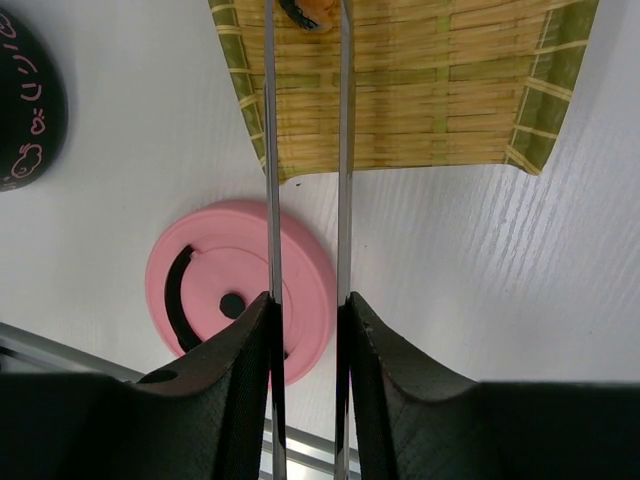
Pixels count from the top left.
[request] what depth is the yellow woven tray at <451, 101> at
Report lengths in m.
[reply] The yellow woven tray at <451, 101> sits 0.17 m from the camera.
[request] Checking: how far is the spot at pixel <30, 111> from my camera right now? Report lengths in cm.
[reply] The spot at pixel <30, 111> lies at roughly 22 cm from the camera.
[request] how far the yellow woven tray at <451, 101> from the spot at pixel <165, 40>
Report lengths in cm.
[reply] The segment joining the yellow woven tray at <451, 101> and the spot at pixel <165, 40> has a length of 16 cm.
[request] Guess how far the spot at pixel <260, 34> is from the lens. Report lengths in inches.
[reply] Looking through the camera, the spot at pixel <260, 34> is about 7 in away.
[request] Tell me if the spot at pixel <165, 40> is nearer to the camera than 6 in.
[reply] No
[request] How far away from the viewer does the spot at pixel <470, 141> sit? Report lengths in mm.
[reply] From the viewpoint of this photo, the spot at pixel <470, 141> is 172 mm away.
